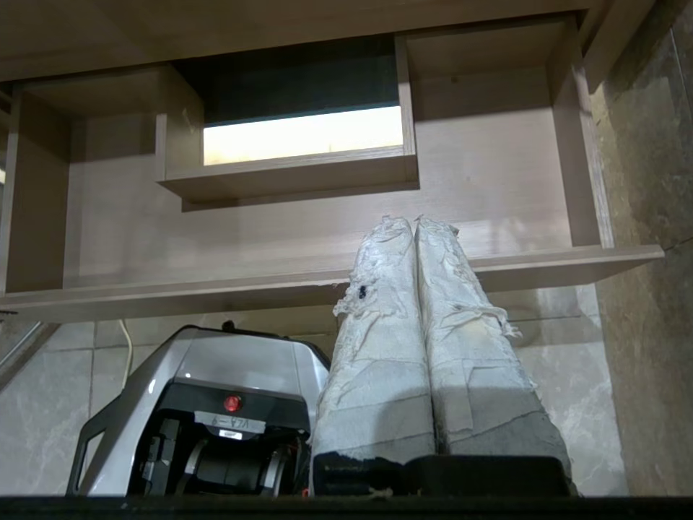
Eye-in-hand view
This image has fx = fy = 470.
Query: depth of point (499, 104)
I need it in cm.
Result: It's 82.8 cm away.
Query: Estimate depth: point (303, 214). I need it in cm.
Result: About 84.6 cm.
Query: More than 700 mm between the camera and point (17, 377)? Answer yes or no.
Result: yes
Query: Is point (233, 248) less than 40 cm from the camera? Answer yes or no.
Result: no
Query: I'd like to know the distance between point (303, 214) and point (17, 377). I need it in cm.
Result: Around 83.2 cm, point to point.
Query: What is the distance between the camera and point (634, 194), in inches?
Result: Somewhere near 30.5 in.
